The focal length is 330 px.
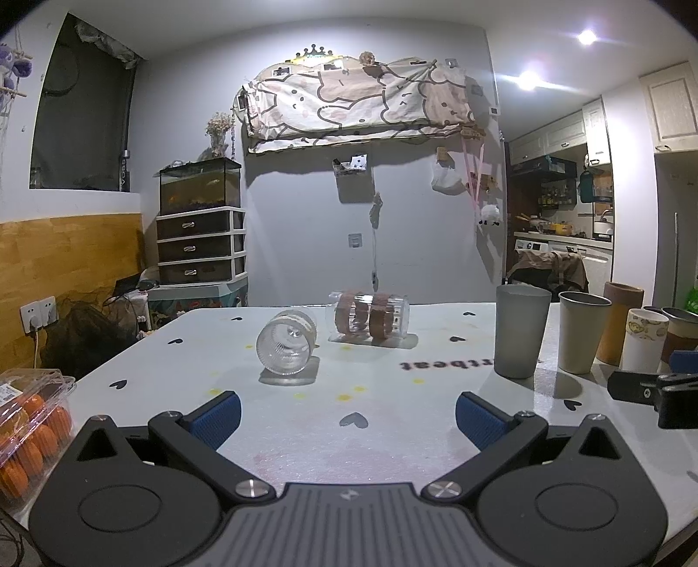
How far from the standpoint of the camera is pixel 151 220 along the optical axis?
1.327m

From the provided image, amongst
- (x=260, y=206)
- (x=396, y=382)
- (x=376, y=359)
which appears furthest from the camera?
(x=260, y=206)

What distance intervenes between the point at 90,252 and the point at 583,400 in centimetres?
150.7

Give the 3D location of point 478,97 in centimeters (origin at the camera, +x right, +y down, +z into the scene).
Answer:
(58.9, -100.0, 113.2)

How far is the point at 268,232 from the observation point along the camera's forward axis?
1351 mm

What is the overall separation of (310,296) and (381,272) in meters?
0.322

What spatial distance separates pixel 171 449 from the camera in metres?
0.073

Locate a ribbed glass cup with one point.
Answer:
[286,340]

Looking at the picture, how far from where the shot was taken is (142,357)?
1.571 feet

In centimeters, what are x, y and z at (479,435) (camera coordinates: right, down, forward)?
(5.3, 4.7, 11.8)

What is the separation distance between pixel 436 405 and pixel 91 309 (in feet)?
3.241

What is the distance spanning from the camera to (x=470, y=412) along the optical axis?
5.00 inches

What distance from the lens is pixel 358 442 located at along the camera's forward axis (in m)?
0.290

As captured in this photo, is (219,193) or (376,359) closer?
(376,359)

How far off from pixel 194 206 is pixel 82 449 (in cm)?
129.7

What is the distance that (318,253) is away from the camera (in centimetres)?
137.3

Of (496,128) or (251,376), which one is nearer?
(251,376)

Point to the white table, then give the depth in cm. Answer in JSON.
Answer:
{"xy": [393, 436], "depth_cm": 29.6}

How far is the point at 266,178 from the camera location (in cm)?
128.4
